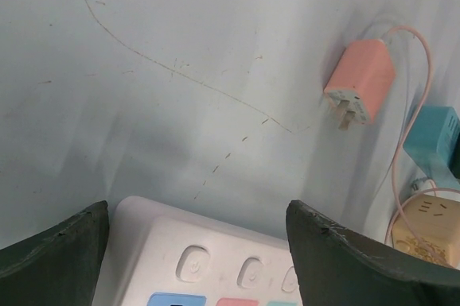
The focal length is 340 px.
(1) How far ahead of the fingertips is the beige cube plug at pixel 438,215, measured along the gripper's pointing direction?
a) 102 mm b) 48 mm
Solution: a
